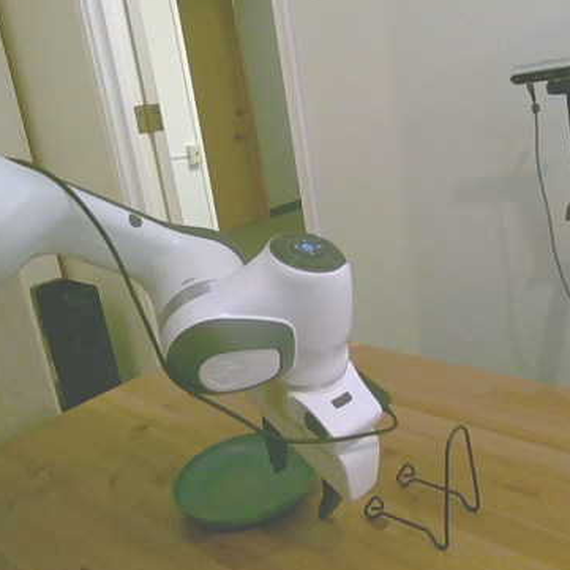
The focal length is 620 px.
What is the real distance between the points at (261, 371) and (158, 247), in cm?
15.8
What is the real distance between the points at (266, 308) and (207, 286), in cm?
5.8
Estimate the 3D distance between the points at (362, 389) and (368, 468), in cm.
7.7
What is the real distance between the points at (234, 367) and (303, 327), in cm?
6.9
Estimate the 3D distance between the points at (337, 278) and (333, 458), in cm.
19.8
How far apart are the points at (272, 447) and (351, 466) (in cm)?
17.9
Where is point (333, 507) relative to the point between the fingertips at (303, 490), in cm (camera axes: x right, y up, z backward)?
3.7, -0.5, 3.9
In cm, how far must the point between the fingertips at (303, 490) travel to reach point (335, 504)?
5.7
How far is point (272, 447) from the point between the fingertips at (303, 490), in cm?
6.3
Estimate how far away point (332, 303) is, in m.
0.55
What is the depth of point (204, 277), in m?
0.56
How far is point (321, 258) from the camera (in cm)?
54.2
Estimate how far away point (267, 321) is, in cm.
53.0
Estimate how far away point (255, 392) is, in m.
0.71
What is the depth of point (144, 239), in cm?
57.5
